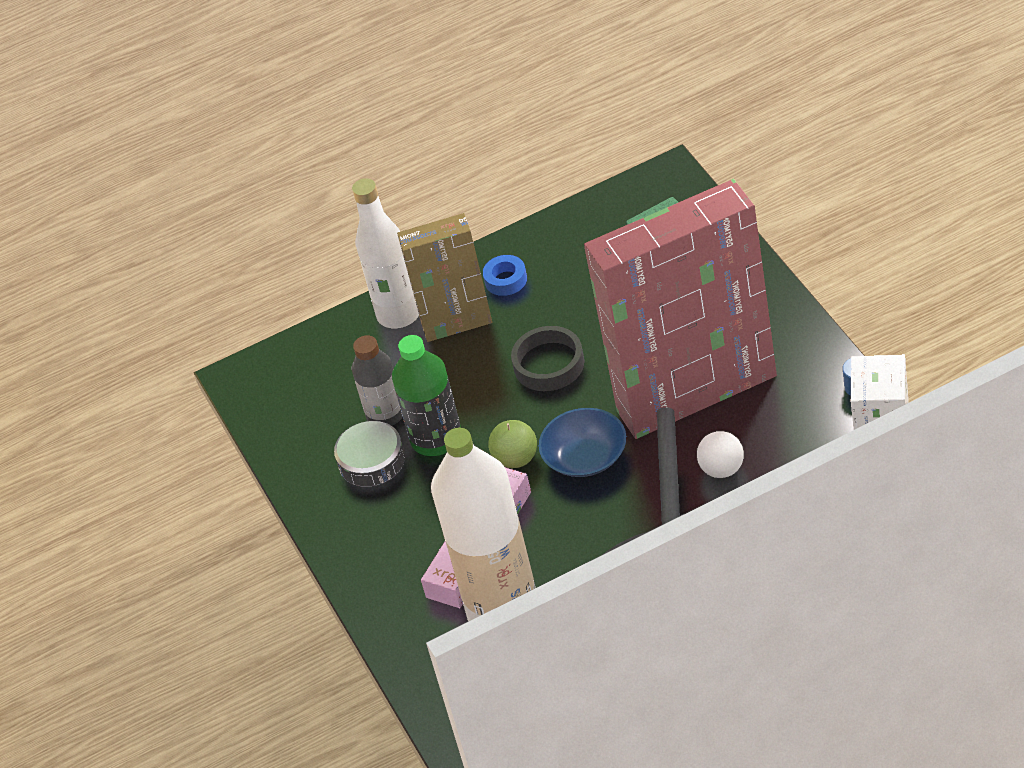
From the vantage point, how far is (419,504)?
3.367 metres

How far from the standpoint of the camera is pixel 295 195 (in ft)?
15.410

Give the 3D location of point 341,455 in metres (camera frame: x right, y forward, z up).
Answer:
(-0.213, 3.394, -0.089)

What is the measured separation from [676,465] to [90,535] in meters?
1.306

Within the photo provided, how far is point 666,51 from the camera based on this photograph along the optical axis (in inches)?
188.72

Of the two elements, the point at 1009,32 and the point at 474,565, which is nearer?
the point at 474,565

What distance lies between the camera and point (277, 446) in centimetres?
347.0

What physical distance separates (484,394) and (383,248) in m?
0.227

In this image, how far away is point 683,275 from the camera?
10.570ft

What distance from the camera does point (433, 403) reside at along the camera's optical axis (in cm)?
334.8

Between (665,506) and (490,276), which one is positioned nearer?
(665,506)

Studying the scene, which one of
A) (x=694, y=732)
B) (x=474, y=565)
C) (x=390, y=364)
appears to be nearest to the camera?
(x=694, y=732)

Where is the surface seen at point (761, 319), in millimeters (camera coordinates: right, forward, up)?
(306, 3331, 79)

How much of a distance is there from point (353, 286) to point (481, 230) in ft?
0.776

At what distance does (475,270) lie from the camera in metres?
3.480

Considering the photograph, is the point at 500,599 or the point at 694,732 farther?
the point at 500,599

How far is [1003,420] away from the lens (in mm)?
2705

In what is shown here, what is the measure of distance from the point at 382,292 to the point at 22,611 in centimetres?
98.3

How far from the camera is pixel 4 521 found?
429.7cm

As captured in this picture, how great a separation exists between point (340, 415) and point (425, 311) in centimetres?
17.4

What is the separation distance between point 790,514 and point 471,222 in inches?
79.06

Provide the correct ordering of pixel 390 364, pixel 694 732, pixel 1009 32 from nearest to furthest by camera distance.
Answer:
pixel 694 732
pixel 390 364
pixel 1009 32

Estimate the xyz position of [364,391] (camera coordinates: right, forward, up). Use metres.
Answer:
(-0.185, 3.416, -0.009)
